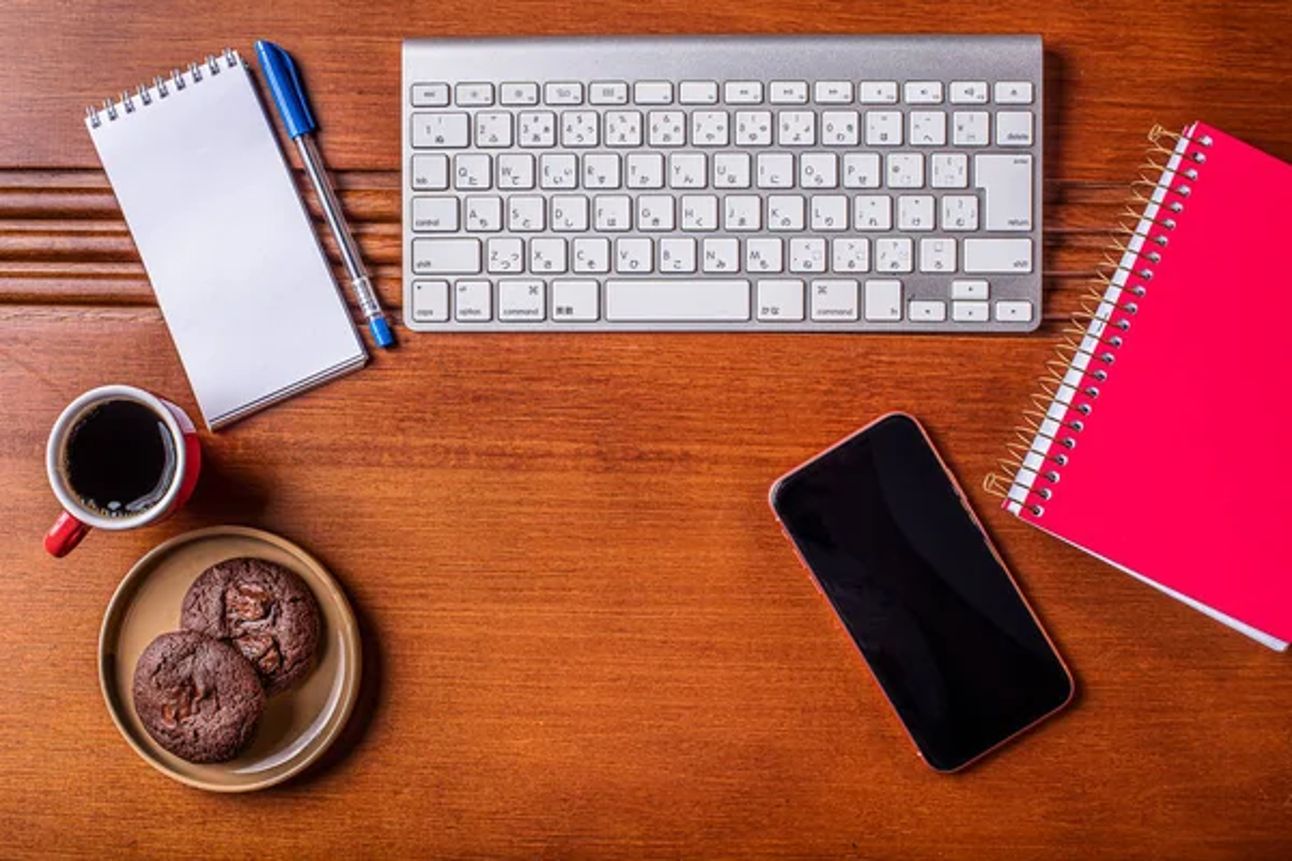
How wide does the hand have to open to take the red coffee mug?
[a] 0.044 metres [b] 0.078 metres
Answer: b
How wide does the hand have to open to take the beige ceramic plate?
[a] 0.115 metres [b] 0.072 metres [c] 0.045 metres [d] 0.184 metres
Answer: a
How wide does the hand have to open to take the white spiral notebook seen at (225, 240)?
[a] 0.074 metres [b] 0.238 metres [c] 0.133 metres [d] 0.427 metres
Answer: a
How wide does the hand have to open to take the black smartphone?
[a] 0.073 metres [b] 0.141 metres [c] 0.038 metres
Answer: a
Checking: how far is the red coffee mug from my camera right now?
[a] 0.341 metres [b] 0.693 metres [c] 1.408 metres
Answer: b
So how far away from us is the blue ballpoint pen in this picture?
[a] 0.738 metres [b] 1.102 metres
Answer: a
I'd like the real length of the black smartphone, please.
[a] 0.090 metres [b] 0.407 metres [c] 0.149 metres [d] 0.247 metres
Answer: c
What's your best estimate of how long the white computer keyboard is?
[a] 2.570 metres [b] 0.584 metres [c] 1.225 metres [d] 0.278 metres
Answer: d
